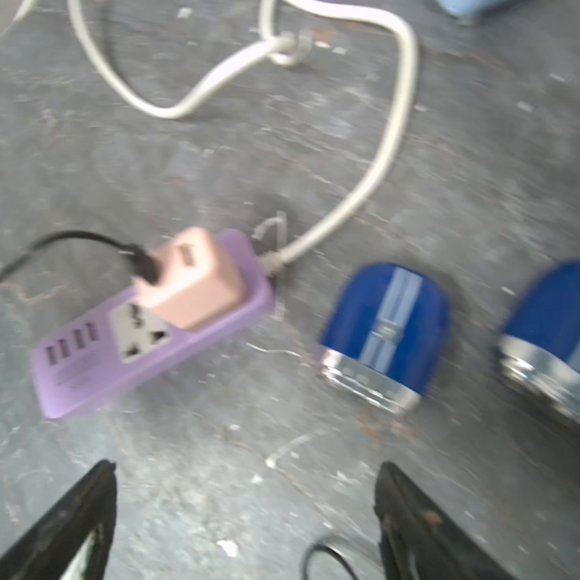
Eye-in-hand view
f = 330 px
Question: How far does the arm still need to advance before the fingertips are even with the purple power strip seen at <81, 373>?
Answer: Something like 0.094 metres.

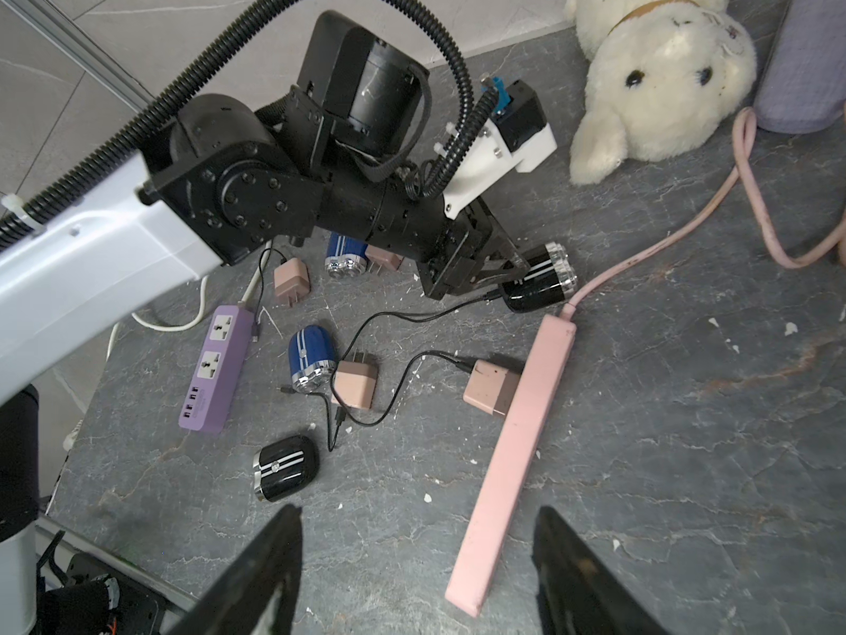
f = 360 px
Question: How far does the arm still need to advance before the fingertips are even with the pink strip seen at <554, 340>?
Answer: Something like 0.202 metres.

